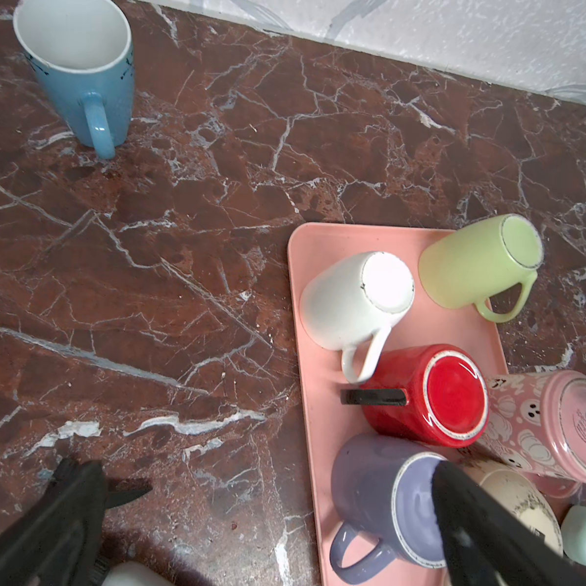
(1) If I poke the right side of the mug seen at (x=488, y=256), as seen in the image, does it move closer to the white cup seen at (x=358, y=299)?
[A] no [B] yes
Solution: B
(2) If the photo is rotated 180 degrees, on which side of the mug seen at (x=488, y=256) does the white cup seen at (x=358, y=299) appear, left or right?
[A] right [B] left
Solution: A
